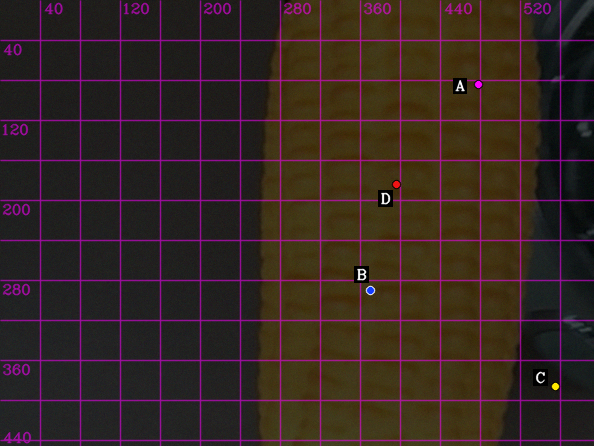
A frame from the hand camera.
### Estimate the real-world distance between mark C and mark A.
Approximately 364 mm.

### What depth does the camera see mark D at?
Approximately 114 mm.

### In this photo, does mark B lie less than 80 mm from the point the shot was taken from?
No.

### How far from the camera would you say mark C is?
Approximately 436 mm.

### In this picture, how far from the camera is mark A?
Approximately 116 mm.

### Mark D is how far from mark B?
Approximately 17 mm.

